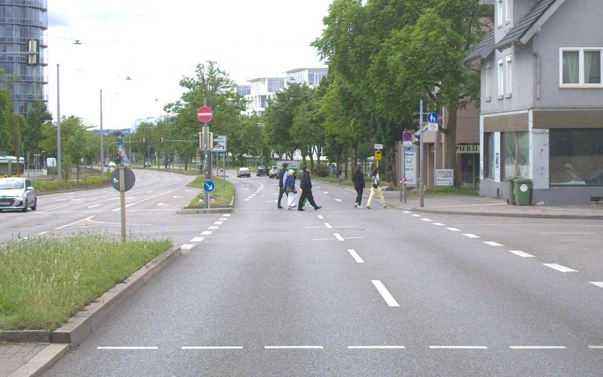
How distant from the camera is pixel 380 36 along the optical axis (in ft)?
215

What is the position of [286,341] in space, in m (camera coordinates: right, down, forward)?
(-0.14, 1.37, 10.58)

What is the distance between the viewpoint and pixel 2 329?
10130 millimetres

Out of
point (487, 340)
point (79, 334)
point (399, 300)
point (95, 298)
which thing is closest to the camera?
point (79, 334)

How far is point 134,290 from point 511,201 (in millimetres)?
35021

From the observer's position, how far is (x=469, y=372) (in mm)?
8991

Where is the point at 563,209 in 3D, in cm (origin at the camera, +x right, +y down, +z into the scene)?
(916, 72, 4113)

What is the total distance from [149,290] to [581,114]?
31.9 meters

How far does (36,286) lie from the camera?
12544mm

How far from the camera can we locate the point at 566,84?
4355 cm

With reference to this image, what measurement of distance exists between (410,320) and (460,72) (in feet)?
164

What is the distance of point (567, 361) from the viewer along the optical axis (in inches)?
378

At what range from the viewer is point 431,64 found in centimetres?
5838

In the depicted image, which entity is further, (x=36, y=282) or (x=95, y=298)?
(x=36, y=282)

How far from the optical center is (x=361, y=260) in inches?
766

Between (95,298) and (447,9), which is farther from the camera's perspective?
(447,9)

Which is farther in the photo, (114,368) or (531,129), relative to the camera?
(531,129)

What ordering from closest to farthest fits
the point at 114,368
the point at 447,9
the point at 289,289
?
the point at 114,368 < the point at 289,289 < the point at 447,9

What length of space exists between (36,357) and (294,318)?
340cm

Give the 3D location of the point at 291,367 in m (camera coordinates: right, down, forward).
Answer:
(-0.07, 1.39, 9.20)

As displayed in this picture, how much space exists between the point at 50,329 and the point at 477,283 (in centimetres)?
753

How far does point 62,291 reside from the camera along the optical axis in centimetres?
1114

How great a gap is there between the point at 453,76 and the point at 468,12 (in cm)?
479
